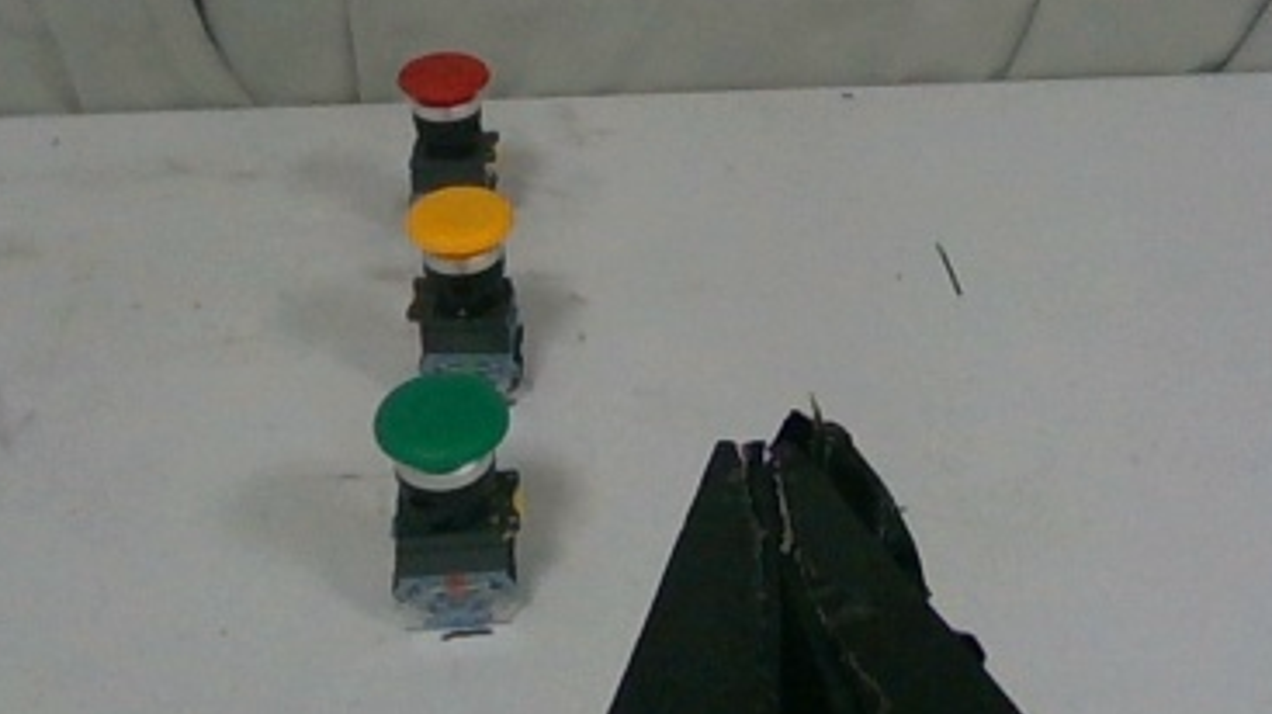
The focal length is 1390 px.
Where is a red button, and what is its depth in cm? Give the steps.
Position in the image: (438, 81)
Endpoints: (400, 79), (486, 79)
Apparent size = 486 − 400 = 86 px
Physical size ≈ 3.6 cm
Distance = focal length × physical size ÷ apparent size = 1390 × 3.6 ÷ 86 = 58.2 cm
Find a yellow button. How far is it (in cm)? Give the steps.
Position in the image: (455, 227)
Endpoints: (407, 223), (511, 223)
Apparent size = 511 − 407 = 104 px
Physical size ≈ 3.6 cm
Distance = focal length × physical size ÷ apparent size = 1390 × 3.6 ÷ 104 = 48.1 cm
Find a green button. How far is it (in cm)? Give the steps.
Position in the image: (438, 421)
Endpoints: (376, 424), (507, 424)
Apparent size = 507 − 376 = 131 px
Physical size ≈ 3.7 cm
Distance = focal length × physical size ÷ apparent size = 1390 × 3.7 ÷ 131 = 39.3 cm
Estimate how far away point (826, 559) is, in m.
0.083
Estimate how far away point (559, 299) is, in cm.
56.3
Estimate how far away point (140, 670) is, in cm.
41.0
